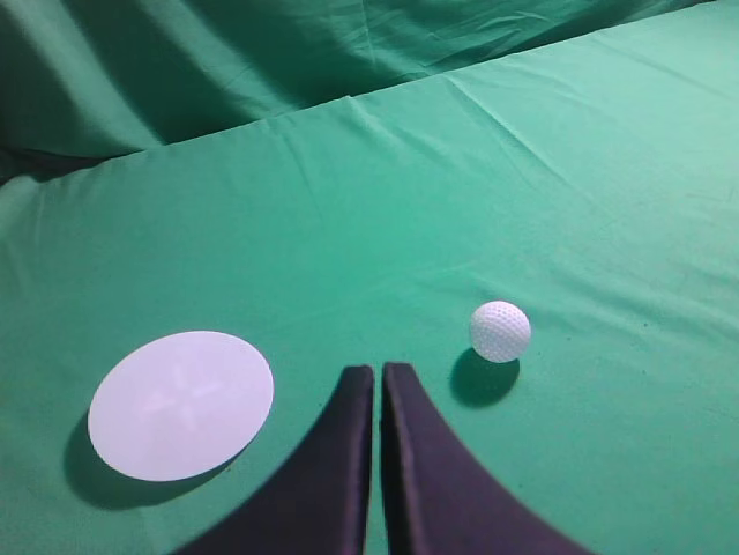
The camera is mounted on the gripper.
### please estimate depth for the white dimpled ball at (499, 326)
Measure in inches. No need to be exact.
14 in.

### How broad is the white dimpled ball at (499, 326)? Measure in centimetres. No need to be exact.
4 cm.

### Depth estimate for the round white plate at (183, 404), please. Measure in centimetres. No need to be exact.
39 cm.

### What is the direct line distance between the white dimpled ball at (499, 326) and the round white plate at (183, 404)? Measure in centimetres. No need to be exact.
22 cm.

